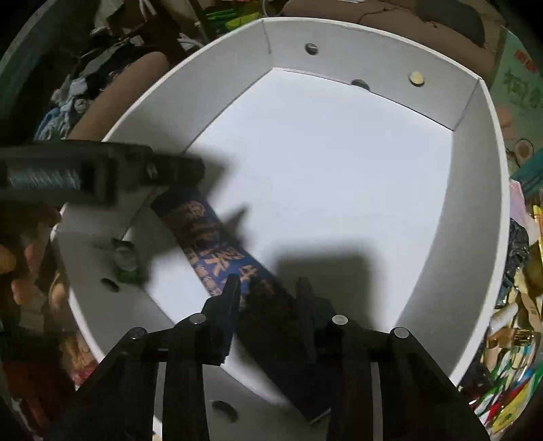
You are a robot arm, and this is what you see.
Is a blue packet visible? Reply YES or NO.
YES.
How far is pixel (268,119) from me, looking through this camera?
9 inches.
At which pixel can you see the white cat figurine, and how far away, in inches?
Not in the image.
